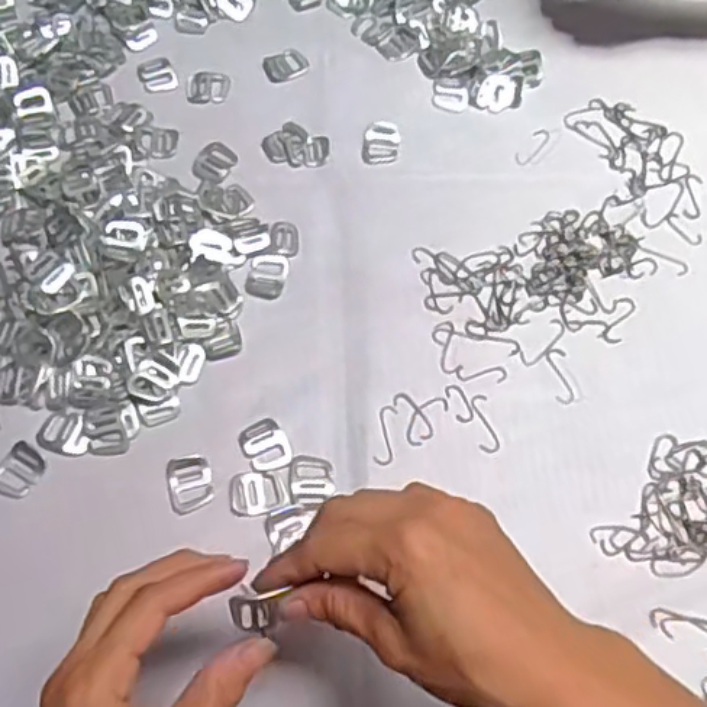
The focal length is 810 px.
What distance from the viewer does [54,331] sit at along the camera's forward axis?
52.1 cm

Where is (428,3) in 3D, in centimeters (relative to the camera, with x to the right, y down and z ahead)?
(6.1, -28.9, 66.3)

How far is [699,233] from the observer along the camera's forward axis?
23.18 inches

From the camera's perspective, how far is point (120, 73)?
631mm

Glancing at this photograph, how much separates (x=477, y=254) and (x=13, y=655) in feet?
1.273

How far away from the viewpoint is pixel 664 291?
56.9 centimetres

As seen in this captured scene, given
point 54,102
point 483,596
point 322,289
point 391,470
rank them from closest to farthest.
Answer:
point 483,596 → point 391,470 → point 322,289 → point 54,102

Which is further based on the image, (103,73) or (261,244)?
(103,73)

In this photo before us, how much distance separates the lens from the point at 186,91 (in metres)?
0.627

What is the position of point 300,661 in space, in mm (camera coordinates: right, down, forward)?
(-30, 171, 453)

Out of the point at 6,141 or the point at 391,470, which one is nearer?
the point at 391,470

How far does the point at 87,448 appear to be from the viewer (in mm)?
501

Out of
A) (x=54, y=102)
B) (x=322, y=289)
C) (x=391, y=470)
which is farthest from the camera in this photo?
(x=54, y=102)

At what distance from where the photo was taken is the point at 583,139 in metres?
0.622

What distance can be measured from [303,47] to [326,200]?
15.4 centimetres

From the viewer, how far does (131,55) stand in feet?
2.101

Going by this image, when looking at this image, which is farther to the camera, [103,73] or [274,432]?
[103,73]

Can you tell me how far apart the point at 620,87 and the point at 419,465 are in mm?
351

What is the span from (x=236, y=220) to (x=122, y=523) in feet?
0.735

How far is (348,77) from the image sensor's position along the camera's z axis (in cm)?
63.9

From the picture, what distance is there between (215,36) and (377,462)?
0.381 m

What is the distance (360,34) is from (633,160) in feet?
0.789

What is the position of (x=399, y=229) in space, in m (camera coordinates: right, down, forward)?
(0.033, -0.089, 0.580)
